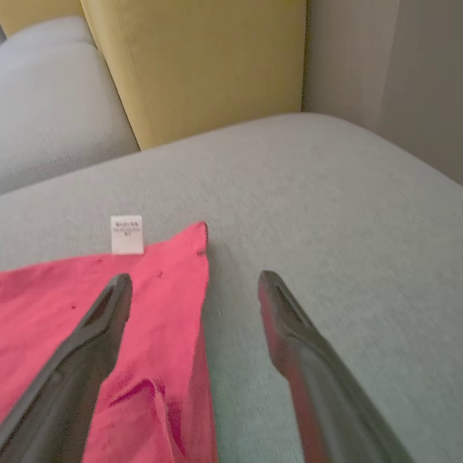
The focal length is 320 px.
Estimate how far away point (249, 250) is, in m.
0.258
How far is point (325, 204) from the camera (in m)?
0.286
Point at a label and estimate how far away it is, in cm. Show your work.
Location: (125, 224)
Endpoints: (126, 216), (128, 254)
Apparent size = √((128 − 126)² + (254 − 216)²) = 38 px
Physical size ≈ 3.2 cm
Distance = focal length × physical size ÷ apparent size = 320 × 3.2 ÷ 38 = 26.9 cm
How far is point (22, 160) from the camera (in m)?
0.568
